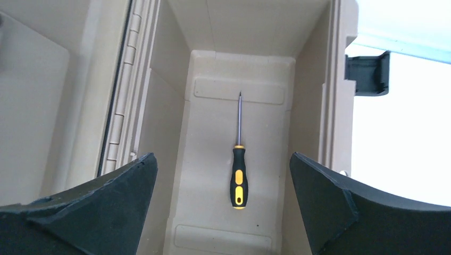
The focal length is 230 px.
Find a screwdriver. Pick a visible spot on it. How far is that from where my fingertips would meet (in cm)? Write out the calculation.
Where the fingertips would meet: at (224, 155), depth ≈ 14.9 cm
Screwdriver: at (239, 181), depth ≈ 36.6 cm
Ahead = object depth - fingertip depth = 36.6 - 14.9 = 21.7 cm
Right of the fingertips ≈ 2.1 cm
Down from the fingertips ≈ 6.8 cm
Straight-line distance = sqrt(ahead^2 + right^2 + down^2) = sqrt(21.7^2 + 2.1^2 + 6.8^2) = 22.8 cm
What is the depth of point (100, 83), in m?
0.23
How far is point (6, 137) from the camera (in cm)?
30.8
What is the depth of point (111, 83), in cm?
23.2
